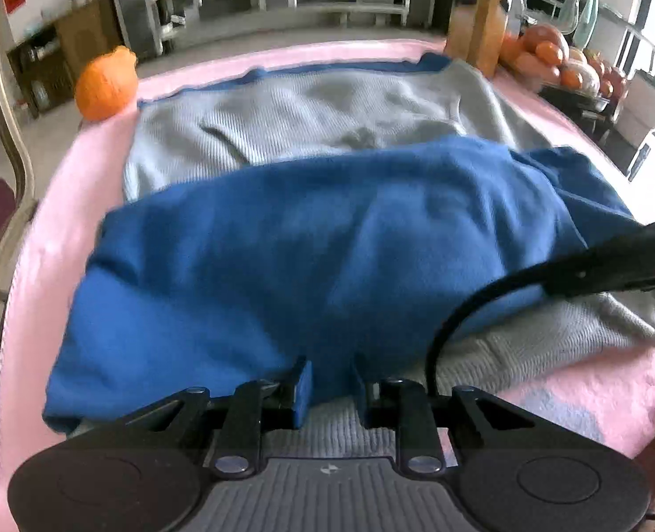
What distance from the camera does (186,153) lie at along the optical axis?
0.265 meters

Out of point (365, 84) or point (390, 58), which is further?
point (390, 58)

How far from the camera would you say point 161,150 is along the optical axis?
0.893 feet

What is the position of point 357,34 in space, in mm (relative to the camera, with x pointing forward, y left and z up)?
(1689, -181, 1457)

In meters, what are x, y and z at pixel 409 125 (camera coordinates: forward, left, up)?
(0.258, -0.069, 0.121)

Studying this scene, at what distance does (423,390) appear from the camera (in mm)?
92

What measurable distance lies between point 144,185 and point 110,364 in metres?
0.163

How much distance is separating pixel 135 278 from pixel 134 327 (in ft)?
0.096

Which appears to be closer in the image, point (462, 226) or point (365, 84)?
point (462, 226)

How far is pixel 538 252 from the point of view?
0.575 ft

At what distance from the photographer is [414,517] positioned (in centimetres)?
4.1

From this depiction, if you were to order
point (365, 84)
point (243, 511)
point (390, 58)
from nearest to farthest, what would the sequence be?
point (243, 511), point (365, 84), point (390, 58)

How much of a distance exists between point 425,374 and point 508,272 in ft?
0.261

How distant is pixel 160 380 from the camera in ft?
0.460

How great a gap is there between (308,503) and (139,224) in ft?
0.566

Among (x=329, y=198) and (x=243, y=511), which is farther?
(x=329, y=198)

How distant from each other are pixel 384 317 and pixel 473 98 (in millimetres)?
309

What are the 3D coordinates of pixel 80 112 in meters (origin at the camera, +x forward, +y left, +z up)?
(0.318, 0.334, 0.217)

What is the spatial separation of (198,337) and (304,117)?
23.1cm

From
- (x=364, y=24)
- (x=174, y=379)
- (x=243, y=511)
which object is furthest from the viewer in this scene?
(x=364, y=24)

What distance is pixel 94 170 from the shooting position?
280mm

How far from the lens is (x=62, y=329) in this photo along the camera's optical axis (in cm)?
17.4

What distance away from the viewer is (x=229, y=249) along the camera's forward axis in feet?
0.560
